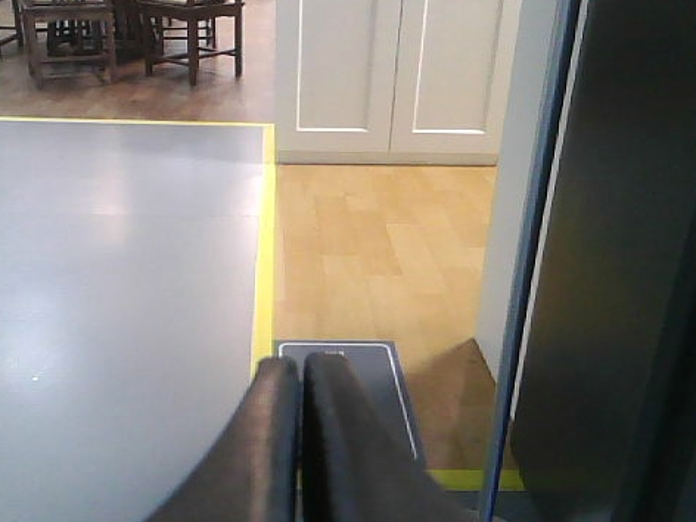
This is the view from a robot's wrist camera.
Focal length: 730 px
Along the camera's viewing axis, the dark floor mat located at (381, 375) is 1682 millimetres out.
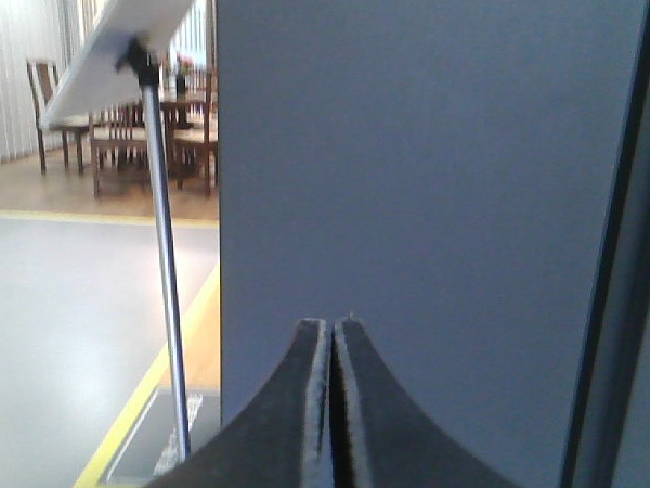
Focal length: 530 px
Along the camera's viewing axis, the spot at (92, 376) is 1890 millimetres out.
